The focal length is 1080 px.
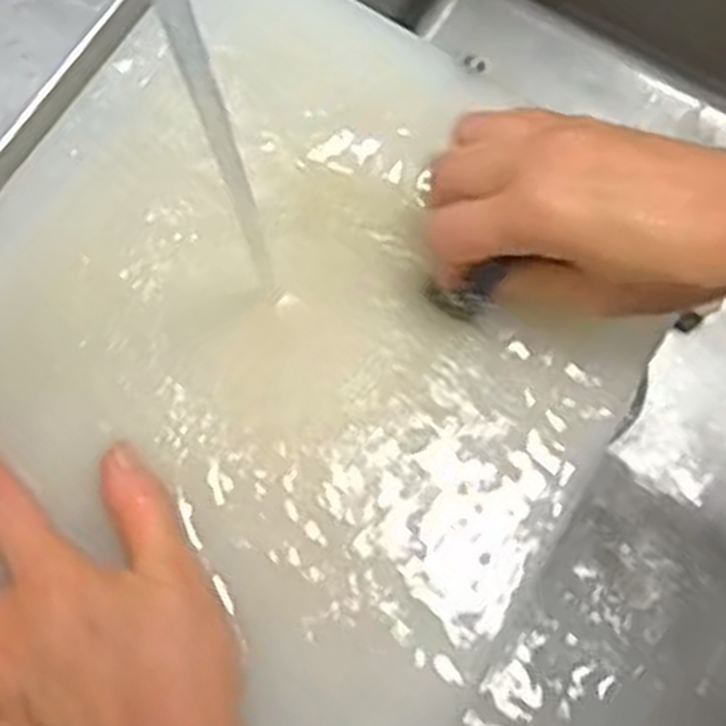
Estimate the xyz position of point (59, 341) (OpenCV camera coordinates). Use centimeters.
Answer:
(-12.5, -0.9, 44.0)

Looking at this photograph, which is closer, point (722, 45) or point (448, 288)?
point (448, 288)

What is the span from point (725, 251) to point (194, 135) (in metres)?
0.23

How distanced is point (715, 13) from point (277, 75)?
0.42 meters

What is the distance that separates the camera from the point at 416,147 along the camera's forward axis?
0.47 m

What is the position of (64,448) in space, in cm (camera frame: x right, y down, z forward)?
(-11.7, 3.3, 42.4)

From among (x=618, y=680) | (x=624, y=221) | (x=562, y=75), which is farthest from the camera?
(x=562, y=75)

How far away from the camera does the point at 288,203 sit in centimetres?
45.5

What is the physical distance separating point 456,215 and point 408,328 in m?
0.06

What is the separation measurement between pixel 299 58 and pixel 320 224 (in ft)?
0.27

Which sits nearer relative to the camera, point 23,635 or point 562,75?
point 23,635

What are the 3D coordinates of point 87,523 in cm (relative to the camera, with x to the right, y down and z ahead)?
(-10.4, 5.9, 41.3)

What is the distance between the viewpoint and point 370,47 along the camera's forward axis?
1.563 ft

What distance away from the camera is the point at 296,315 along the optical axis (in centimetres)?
44.8

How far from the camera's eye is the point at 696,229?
376 millimetres

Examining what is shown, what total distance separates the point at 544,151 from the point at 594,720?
0.44m

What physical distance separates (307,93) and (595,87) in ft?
1.39

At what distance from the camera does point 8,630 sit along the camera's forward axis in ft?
1.28

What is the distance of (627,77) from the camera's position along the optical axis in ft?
2.66

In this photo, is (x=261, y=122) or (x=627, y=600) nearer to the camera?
(x=261, y=122)

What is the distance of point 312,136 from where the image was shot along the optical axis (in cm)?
47.0

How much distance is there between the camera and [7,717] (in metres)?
0.38

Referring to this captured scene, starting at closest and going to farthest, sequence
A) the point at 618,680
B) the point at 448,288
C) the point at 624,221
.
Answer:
the point at 624,221
the point at 448,288
the point at 618,680
